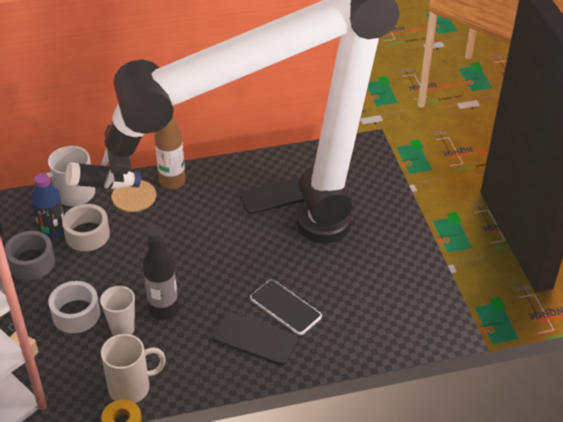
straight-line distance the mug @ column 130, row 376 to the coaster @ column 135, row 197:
1.8 feet.
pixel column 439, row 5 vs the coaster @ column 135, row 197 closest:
The coaster @ column 135, row 197.
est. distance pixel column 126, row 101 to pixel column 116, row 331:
1.6 feet.
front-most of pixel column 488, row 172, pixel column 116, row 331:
Pixel column 116, row 331.
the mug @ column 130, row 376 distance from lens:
6.1 feet.
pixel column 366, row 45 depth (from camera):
6.2 feet.
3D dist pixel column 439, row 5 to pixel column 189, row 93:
6.6 feet.
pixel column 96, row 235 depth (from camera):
7.1 feet.
